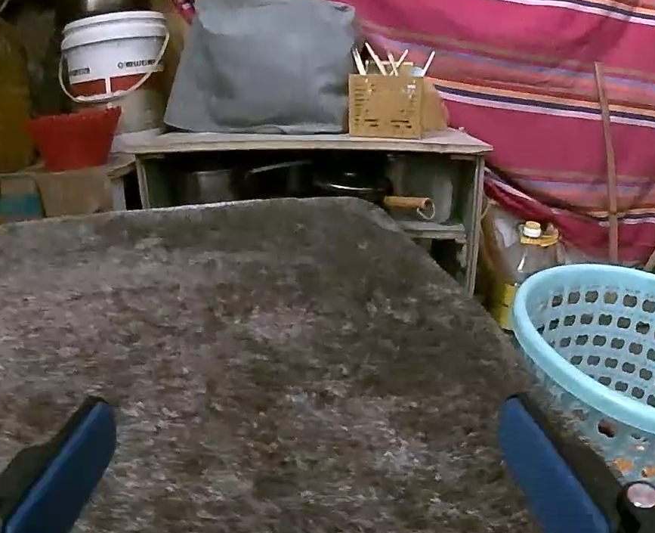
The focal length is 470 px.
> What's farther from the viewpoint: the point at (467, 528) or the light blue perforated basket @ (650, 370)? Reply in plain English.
I think the light blue perforated basket @ (650, 370).
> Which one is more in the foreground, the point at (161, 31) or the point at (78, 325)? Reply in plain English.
Looks like the point at (78, 325).
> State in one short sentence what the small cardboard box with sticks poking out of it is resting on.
The small cardboard box is on top of the low shelf, next to a grey covered object.
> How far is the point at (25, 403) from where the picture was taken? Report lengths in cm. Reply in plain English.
Roughly 24.0 centimetres.
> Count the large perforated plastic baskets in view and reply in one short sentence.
There is one large perforated plastic basket.
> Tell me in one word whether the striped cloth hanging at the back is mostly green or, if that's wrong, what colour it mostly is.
Pink
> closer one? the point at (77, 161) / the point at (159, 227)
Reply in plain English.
Looks like the point at (159, 227).
